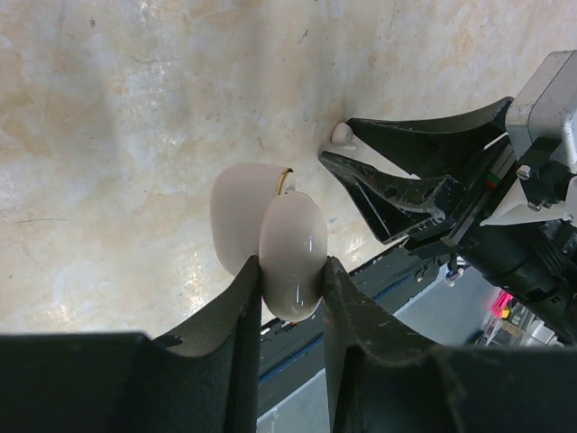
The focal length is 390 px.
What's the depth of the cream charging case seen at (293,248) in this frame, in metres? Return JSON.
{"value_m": 0.122}
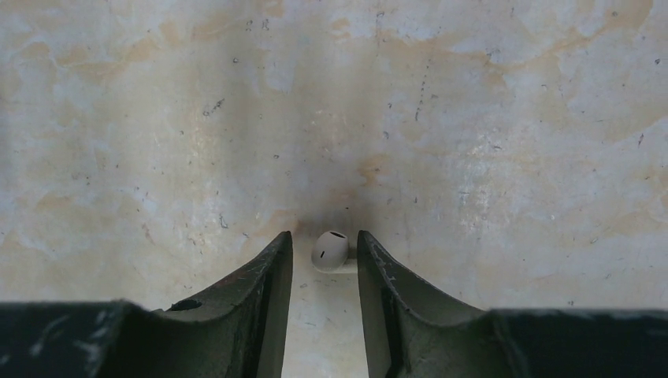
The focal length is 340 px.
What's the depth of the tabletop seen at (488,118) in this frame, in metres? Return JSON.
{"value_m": 0.137}
